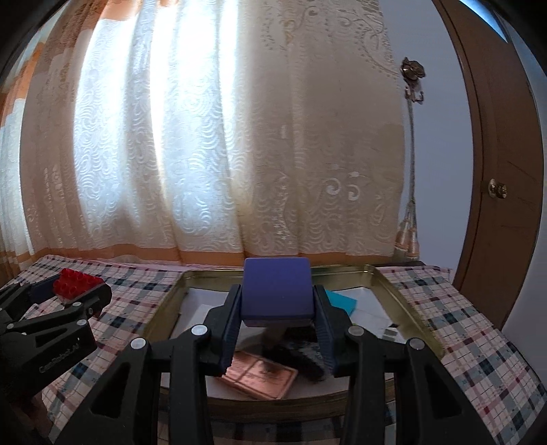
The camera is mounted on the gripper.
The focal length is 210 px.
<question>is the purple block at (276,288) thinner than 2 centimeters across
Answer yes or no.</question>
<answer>No.</answer>
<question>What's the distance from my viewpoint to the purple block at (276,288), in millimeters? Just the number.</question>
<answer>111</answer>
